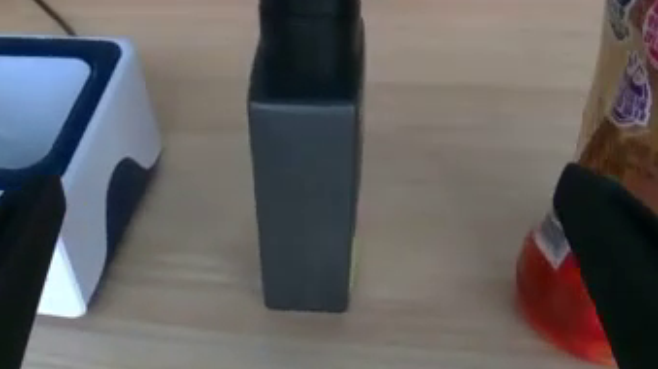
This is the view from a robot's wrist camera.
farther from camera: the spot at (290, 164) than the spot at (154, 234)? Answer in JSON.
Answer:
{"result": false}
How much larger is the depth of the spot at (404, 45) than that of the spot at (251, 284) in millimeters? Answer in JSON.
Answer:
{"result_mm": 129}
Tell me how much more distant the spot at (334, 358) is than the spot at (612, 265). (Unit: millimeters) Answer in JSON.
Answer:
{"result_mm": 128}
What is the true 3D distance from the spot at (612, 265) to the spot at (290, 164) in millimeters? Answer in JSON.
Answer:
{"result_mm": 106}
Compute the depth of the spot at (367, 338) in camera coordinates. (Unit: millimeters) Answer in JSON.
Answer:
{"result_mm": 244}
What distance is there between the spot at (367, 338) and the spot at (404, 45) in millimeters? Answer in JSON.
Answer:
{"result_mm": 207}
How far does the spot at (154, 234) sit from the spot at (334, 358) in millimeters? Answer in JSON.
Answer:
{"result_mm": 102}
